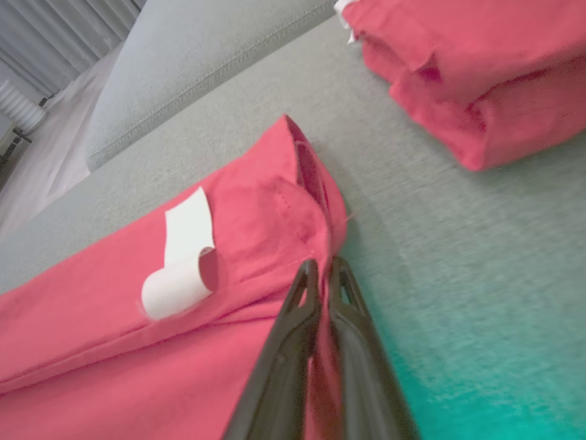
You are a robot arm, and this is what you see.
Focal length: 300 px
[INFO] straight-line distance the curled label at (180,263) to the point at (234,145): 0.097m.
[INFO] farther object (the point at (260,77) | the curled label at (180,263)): The point at (260,77).
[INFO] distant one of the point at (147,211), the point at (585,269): The point at (147,211).
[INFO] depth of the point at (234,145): 0.197m.
